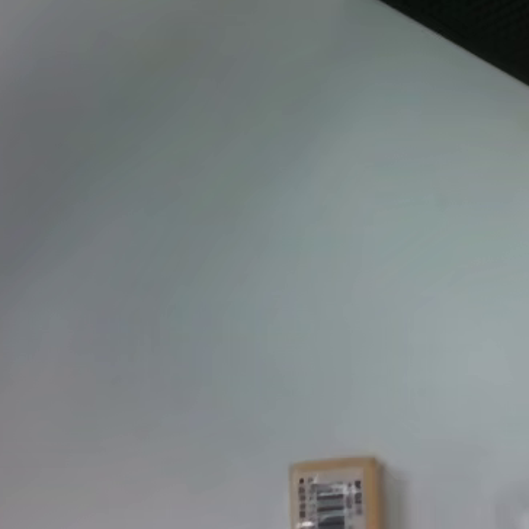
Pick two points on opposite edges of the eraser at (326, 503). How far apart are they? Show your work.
Physical size ≈ 2.3 cm
Edges: (289, 503), (384, 503)
Apparent size = 384 - 289 = 95 px
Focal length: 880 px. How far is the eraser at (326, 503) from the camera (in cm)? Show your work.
Distance = focal length · physical size / apparent size = 880 · 2.3 / 95 = 21.3 cm
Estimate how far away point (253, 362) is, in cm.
24.1
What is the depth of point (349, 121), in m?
0.26
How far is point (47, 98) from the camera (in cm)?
27.4
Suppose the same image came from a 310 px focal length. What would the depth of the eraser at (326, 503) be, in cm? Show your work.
Distance = focal length · physical size / apparent size = 310 · 2.3 / 95 = 7.5 cm
